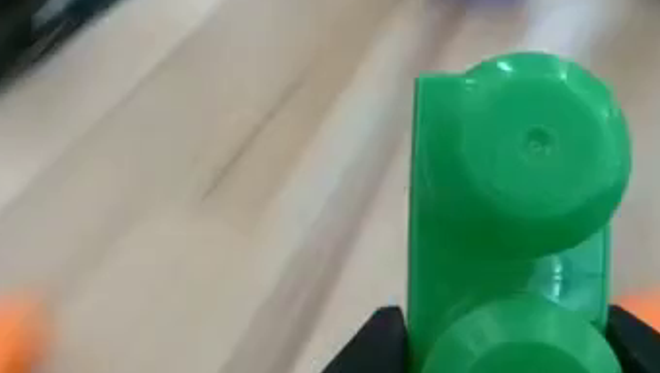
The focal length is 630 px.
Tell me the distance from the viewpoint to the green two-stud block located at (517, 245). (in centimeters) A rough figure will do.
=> 8 centimeters
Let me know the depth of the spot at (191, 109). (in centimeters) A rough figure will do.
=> 34 centimeters
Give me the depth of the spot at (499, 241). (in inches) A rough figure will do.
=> 3 inches
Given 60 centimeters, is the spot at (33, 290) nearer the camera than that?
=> yep
